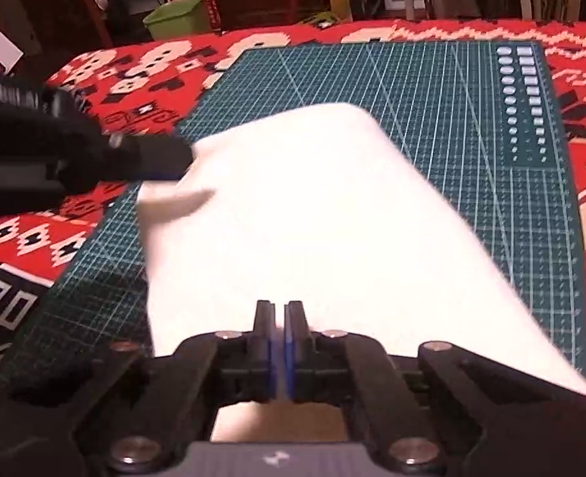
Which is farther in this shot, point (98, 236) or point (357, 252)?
point (98, 236)

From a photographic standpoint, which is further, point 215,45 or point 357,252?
point 215,45

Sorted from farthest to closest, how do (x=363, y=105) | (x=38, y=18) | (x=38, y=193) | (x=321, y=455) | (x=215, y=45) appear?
(x=38, y=18), (x=215, y=45), (x=363, y=105), (x=38, y=193), (x=321, y=455)

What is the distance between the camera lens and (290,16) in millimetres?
1625

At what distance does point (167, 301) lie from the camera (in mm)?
174

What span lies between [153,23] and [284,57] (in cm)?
150.1

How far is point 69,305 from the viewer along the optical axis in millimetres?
265

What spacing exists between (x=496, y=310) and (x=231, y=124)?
0.911 feet

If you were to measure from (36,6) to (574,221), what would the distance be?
296.2 cm

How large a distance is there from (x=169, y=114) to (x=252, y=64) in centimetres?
10.0

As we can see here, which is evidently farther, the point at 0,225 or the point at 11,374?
the point at 0,225

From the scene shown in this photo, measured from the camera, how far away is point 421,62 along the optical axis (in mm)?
381

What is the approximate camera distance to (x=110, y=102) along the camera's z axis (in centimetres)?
47.1

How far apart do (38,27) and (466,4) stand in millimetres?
2429

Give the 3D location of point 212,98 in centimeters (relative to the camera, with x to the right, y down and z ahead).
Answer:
(-7.4, -12.7, 41.5)

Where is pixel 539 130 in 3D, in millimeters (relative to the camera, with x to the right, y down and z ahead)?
(165, -68, 281)

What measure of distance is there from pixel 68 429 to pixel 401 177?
7.16 inches

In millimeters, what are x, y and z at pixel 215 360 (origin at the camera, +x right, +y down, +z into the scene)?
(-15, 24, 91)

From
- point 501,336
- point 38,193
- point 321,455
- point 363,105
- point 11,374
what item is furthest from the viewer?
point 363,105

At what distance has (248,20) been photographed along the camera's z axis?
1.779 m

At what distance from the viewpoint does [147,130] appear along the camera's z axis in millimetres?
405

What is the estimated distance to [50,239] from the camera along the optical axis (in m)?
0.320

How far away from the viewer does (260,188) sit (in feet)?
0.723
